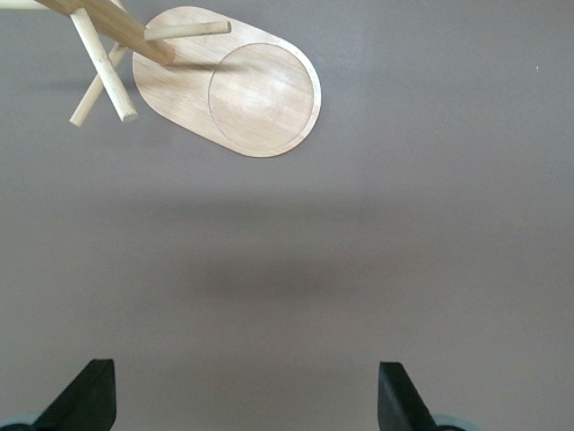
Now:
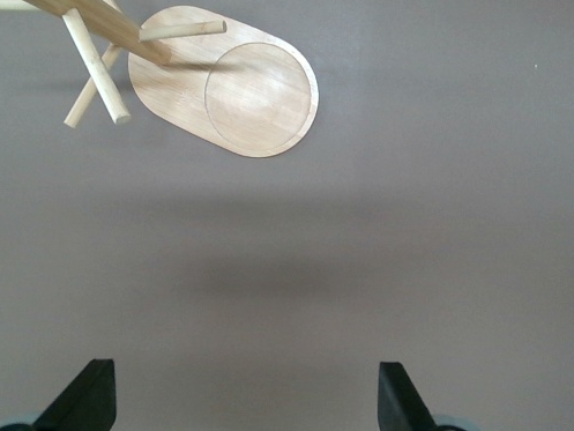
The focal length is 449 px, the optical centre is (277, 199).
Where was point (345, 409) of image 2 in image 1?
[347, 409]
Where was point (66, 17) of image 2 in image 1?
[74, 17]
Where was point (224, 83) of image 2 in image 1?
[227, 84]
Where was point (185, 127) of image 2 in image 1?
[188, 127]
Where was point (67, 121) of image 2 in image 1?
[73, 120]
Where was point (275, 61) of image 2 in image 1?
[278, 62]
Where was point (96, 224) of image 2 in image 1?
[99, 223]
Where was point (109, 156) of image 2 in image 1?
[112, 155]
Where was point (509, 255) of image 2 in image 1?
[510, 256]
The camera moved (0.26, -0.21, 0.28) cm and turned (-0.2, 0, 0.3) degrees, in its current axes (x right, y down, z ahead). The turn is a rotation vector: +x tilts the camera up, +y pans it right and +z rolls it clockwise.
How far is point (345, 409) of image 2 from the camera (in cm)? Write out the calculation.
Match in image 1: (347, 409)
Lens distortion: small
Corrected for the turn = (347, 409) rotated by (0.2, 0, -0.3) degrees = (348, 407)
Disparity in x = 348 - 345 = 3 px, too small to triangulate
Depth ≈ 57.6 cm
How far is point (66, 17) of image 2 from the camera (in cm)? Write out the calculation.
Match in image 1: (74, 17)
Lens distortion: small
Corrected for the turn = (74, 17) rotated by (0.2, 0, -0.3) degrees = (73, 16)
Disparity in x = 73 - 66 = 7 px, too small to triangulate
Depth ≈ 25.6 cm
